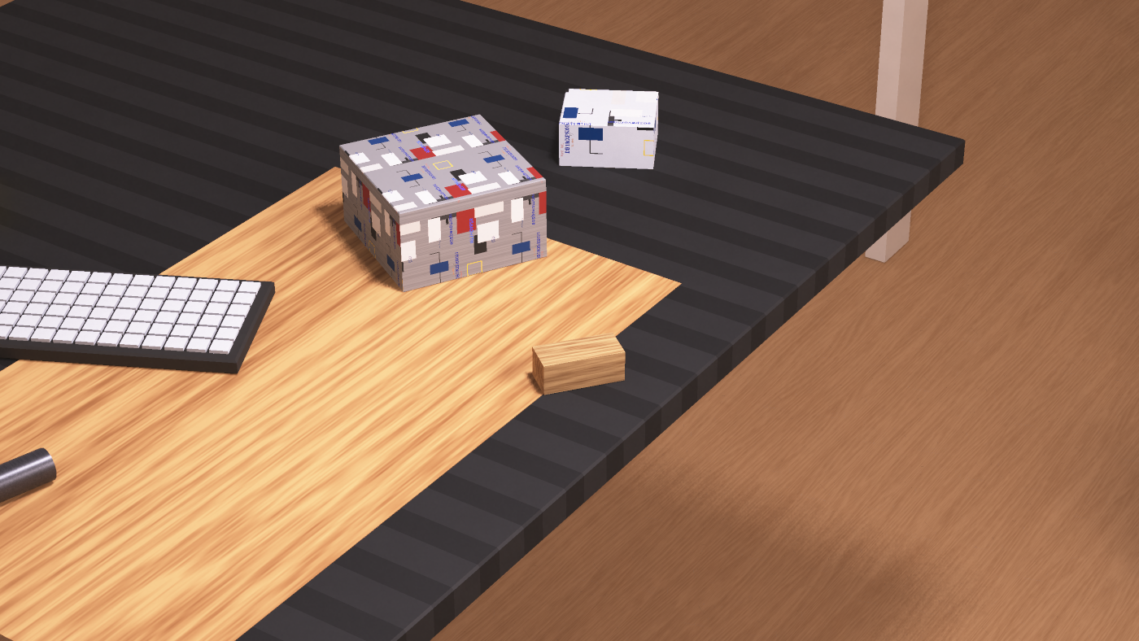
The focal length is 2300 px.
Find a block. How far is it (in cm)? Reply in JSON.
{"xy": [578, 363], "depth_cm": 185.7}
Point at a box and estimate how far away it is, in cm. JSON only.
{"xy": [608, 128], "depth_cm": 217.3}
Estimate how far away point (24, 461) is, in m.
1.741
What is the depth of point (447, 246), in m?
1.997
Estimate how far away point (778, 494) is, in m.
3.211
